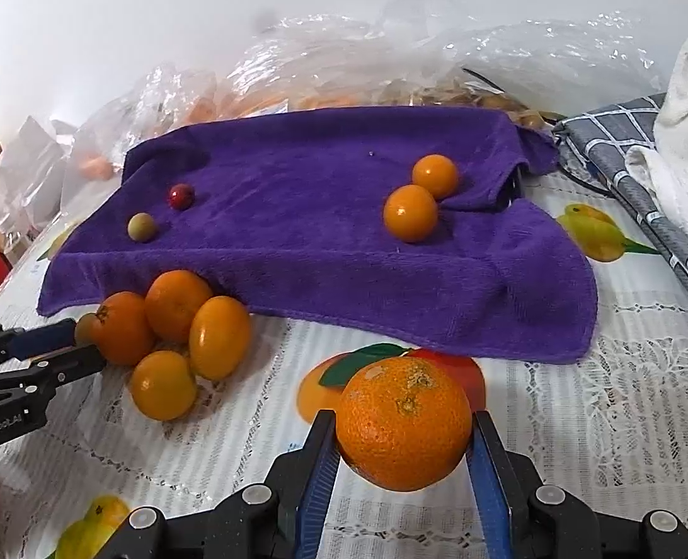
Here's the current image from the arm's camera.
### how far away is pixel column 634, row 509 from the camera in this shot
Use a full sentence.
The range from the camera to pixel column 634, row 509 is 3.9 inches.

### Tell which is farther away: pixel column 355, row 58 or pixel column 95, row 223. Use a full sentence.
Of pixel column 355, row 58 and pixel column 95, row 223, the one farther from the camera is pixel column 355, row 58.

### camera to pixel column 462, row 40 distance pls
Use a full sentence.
As far as I can tell, pixel column 462, row 40 is 11.2 inches from the camera.

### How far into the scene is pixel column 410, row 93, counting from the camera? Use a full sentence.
Pixel column 410, row 93 lies at roughly 13.4 inches from the camera.

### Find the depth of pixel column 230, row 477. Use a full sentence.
Seen from the camera, pixel column 230, row 477 lies at a depth of 5.8 inches.

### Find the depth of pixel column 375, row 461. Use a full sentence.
The camera sees pixel column 375, row 461 at a depth of 3.7 inches.

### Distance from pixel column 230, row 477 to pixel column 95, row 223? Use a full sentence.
A straight line from pixel column 95, row 223 to pixel column 230, row 477 would be 9.7 inches long.

